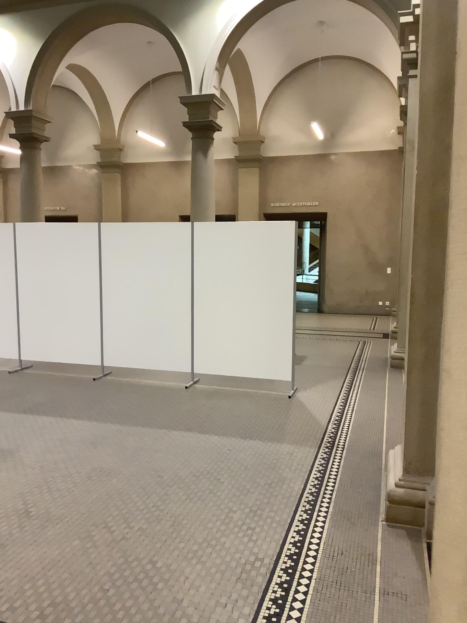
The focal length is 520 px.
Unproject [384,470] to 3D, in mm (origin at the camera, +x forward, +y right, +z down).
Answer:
(3496, 1022, 1111)

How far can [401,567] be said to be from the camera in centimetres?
261

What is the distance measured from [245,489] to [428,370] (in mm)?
1405

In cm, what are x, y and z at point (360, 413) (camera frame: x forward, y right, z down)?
(488, 120, 102)

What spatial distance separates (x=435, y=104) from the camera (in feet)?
9.75

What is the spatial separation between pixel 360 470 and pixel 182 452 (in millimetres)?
1340

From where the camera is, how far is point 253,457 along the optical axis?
3.95m

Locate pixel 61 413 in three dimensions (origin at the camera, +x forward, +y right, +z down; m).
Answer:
(4.77, -1.58, 1.00)

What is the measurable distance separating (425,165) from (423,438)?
5.26 ft

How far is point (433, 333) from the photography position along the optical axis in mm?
3133

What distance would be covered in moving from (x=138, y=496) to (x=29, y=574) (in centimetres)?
88

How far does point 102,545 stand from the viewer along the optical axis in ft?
9.09

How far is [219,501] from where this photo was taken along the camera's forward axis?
129 inches

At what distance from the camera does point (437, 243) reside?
3.10 m

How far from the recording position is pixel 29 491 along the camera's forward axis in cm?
336

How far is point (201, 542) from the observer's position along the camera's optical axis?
281 cm

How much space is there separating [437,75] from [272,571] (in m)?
2.85
